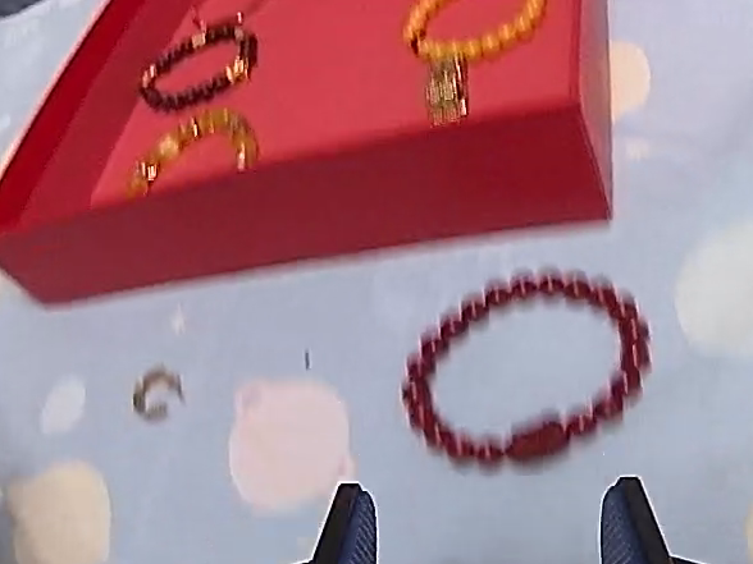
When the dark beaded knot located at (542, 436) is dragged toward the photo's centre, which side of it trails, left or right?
Right.
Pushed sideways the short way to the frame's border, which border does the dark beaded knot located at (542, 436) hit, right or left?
Right.
